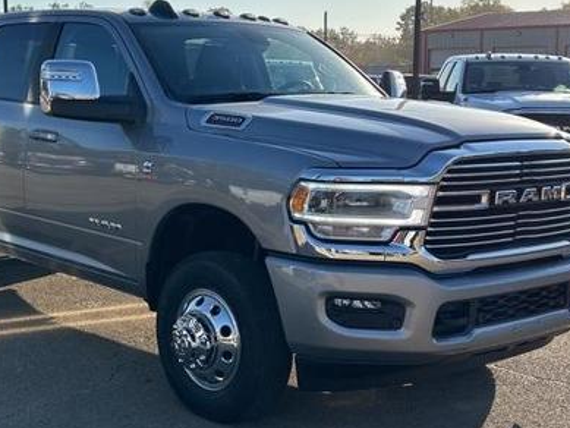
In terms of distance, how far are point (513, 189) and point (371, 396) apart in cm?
145

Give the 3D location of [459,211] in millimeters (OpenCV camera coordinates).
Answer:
(757, -9, 4586)

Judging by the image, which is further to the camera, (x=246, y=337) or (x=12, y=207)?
(x=12, y=207)

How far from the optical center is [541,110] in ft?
38.4

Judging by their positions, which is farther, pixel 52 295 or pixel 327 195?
pixel 52 295

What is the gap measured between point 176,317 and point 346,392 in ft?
3.00

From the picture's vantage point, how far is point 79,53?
20.2ft

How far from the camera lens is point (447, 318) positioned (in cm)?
451

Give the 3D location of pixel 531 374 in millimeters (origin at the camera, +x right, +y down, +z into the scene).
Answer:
(1398, 915, 6016)

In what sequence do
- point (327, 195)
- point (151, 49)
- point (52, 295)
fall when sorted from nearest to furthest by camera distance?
point (327, 195), point (151, 49), point (52, 295)

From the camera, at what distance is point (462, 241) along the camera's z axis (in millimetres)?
4642

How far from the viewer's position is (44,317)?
7122 mm

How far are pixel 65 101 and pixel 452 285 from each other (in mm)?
2247

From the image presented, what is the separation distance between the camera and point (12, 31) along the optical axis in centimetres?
674

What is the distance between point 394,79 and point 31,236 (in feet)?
8.36

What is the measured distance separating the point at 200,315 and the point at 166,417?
1.91 feet

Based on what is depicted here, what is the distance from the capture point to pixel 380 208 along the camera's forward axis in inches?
175

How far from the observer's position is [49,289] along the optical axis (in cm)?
799

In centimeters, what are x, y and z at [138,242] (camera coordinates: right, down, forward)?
(-78, 15, 545)

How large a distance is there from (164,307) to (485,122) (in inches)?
71.3

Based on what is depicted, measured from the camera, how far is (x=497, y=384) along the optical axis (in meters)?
5.82

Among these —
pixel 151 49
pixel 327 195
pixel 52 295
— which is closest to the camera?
pixel 327 195

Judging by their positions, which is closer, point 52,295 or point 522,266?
point 522,266
